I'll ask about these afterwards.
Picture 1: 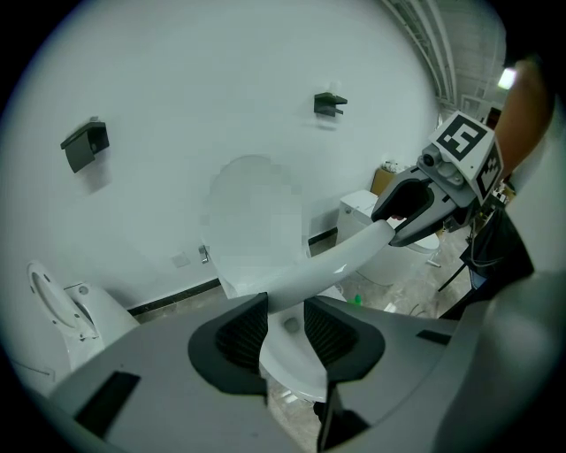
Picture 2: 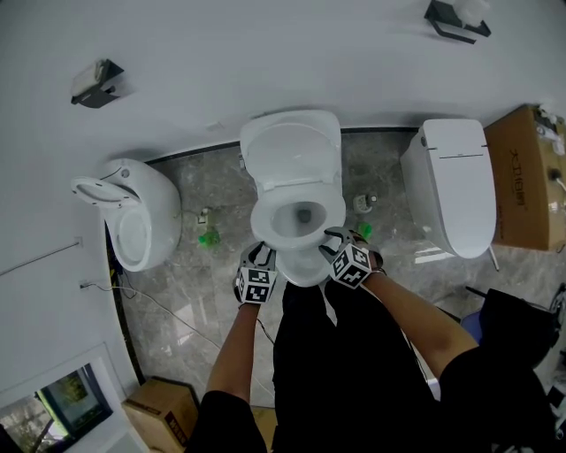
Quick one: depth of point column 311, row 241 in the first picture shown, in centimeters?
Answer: 116.8 centimeters.
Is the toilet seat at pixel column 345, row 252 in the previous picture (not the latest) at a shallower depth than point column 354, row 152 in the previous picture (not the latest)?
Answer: Yes.
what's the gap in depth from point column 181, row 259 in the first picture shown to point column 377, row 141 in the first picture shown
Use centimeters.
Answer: 30.3 centimeters.
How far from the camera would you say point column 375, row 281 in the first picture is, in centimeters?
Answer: 86.0 centimeters.
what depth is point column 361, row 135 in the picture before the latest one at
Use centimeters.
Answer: 82.5 centimeters.
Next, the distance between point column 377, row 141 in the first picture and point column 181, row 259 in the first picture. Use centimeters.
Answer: 173.6 centimeters.
